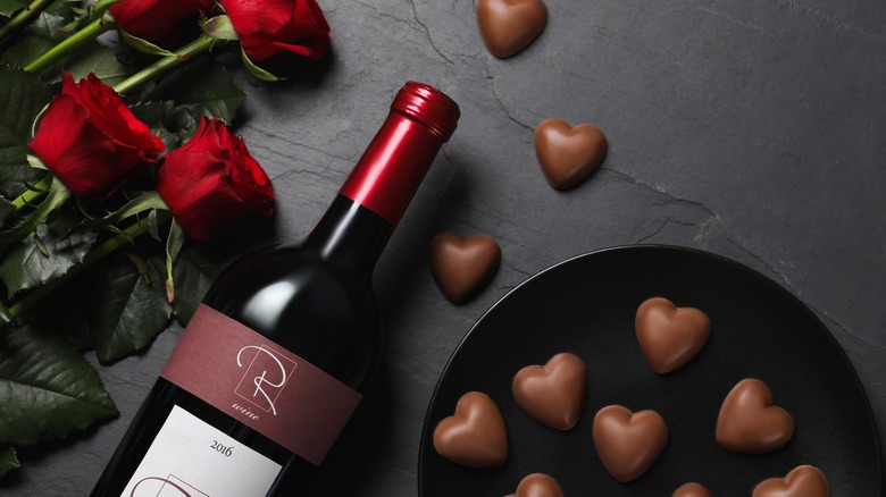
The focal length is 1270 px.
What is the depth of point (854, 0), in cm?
60.0
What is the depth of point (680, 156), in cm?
60.0
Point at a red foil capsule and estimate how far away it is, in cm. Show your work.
Position in the image: (402, 150)
Edge pixels: (367, 208), (439, 90)
Size in the image = sqrt((439 - 367)^2 + (208 - 90)^2) = 138 px
Physical size: about 5.5 cm
Distance from the camera = focal length * physical size / size in the image = 1270 * 5.5 / 138 = 50.6 cm
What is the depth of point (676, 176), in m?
0.600
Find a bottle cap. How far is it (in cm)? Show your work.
Position in the image: (428, 108)
Edge pixels: (400, 91), (457, 124)
Size in the image = sqrt((457 - 400)^2 + (124 - 91)^2) = 66 px
Physical size: about 2.6 cm
Distance from the camera = focal length * physical size / size in the image = 1270 * 2.6 / 66 = 50.0 cm
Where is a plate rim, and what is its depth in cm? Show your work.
Position in the image: (654, 247)
Edge pixels: (460, 339), (828, 329)
Size in the image = sqrt((828 - 460)^2 + (339 - 329)^2) = 368 px
Physical size: about 16.2 cm
Distance from the camera = focal length * physical size / size in the image = 1270 * 16.2 / 368 = 55.9 cm
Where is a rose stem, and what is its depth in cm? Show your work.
Position in the image: (76, 269)
Edge pixels: (0, 320), (148, 220)
Size in the image = sqrt((148 - 0)^2 + (320 - 220)^2) = 179 px
Physical size: about 8.1 cm
Distance from the camera = focal length * physical size / size in the image = 1270 * 8.1 / 179 = 57.5 cm
